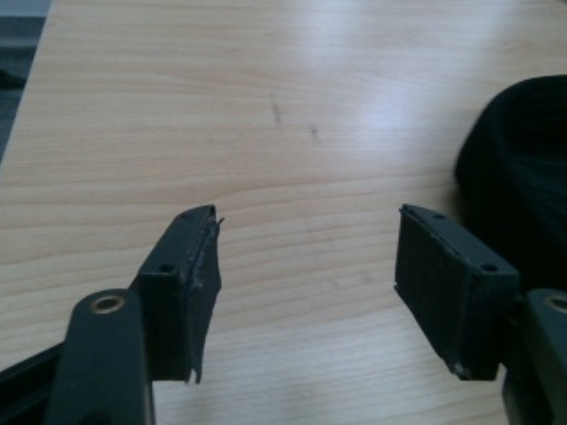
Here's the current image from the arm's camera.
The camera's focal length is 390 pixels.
- what is the distance from camera to the spot at pixel (376, 84) minus the distance to the spot at pixel (505, 126)
Give it in m.
= 0.075
- Is the spot at pixel (413, 188) more in the foreground than the spot at pixel (562, 312)?
= no
- depth from camera for the spot at pixel (390, 25)
Give it in m.
= 0.347
- I'd like the distance from the camera to the spot at pixel (22, 264). Give it in m.
= 0.156
- Distance of the spot at pixel (505, 115) from the lens, in m?
= 0.201
- Q: distance between the spot at pixel (505, 126) and the spot at pixel (390, 25), in m?
= 0.187
- How far are the spot at pixel (413, 188) and the spot at pixel (505, 115) from each other, in m?
= 0.058
